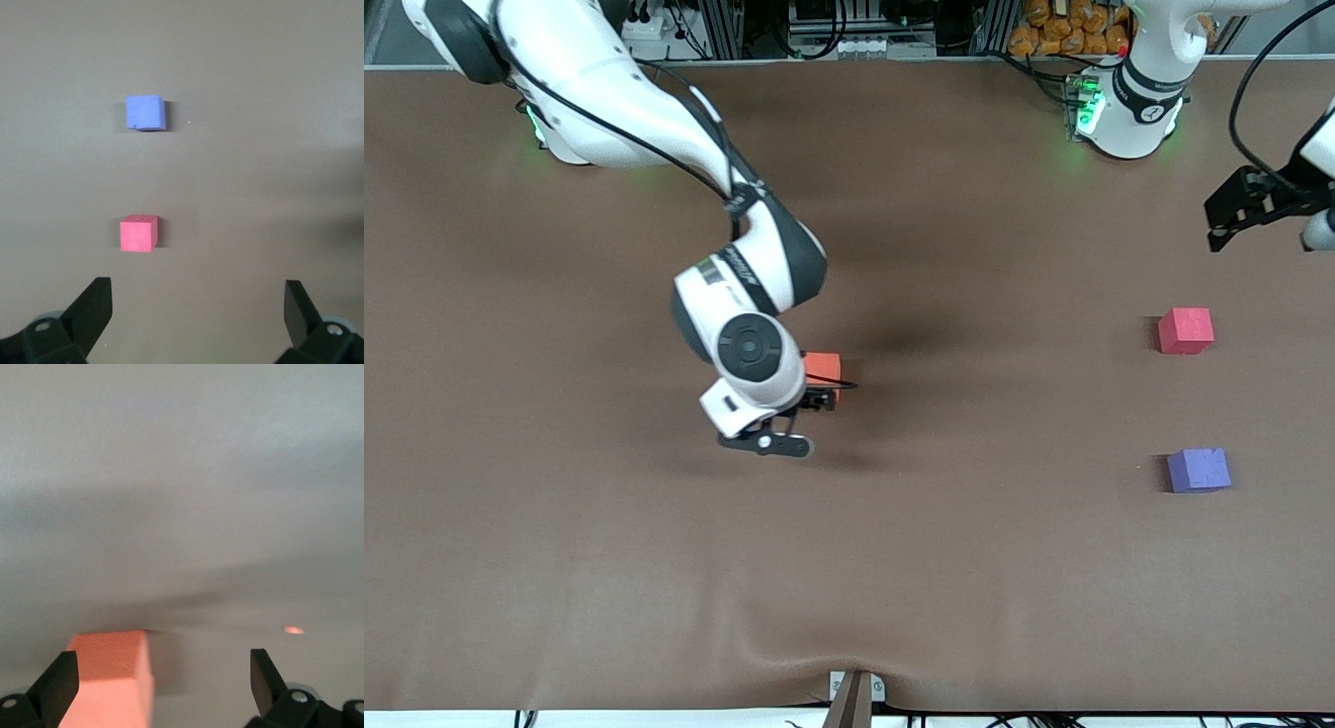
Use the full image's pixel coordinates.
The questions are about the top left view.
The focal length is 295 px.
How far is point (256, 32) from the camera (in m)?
0.579
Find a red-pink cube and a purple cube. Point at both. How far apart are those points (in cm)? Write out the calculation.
Red-pink cube: pixel (139, 234), depth ≈ 56.9 cm
Purple cube: pixel (146, 113), depth ≈ 54.2 cm
Offset across the image ≈ 22.8 cm
Depth offset = 56.9 - 54.2 = 2.7 cm
Total distance = √(offset across the image² + depth offset²) = √(22.8² + 2.7²) = 23.0 cm
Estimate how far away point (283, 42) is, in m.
0.580
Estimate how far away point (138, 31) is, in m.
0.580
